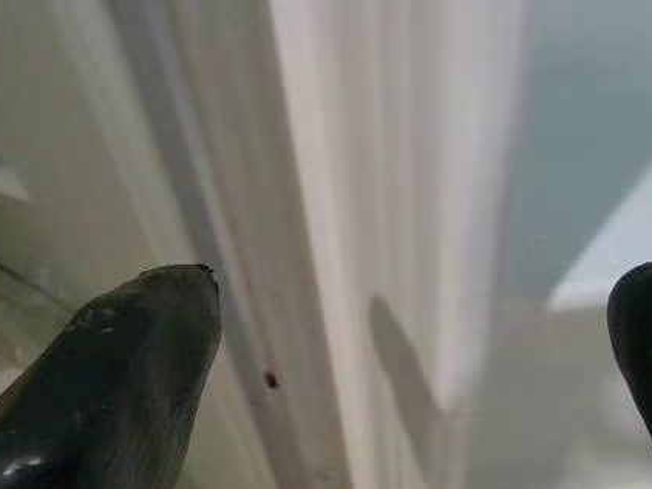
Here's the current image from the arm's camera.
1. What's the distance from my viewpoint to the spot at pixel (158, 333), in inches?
approximately 3.1 inches
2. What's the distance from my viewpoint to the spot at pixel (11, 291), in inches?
approximately 13.5 inches
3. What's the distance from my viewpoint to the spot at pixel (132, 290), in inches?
approximately 3.4 inches
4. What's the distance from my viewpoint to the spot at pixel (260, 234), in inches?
approximately 8.7 inches
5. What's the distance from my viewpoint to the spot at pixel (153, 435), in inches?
approximately 2.9 inches
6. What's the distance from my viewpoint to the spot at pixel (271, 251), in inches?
approximately 8.9 inches
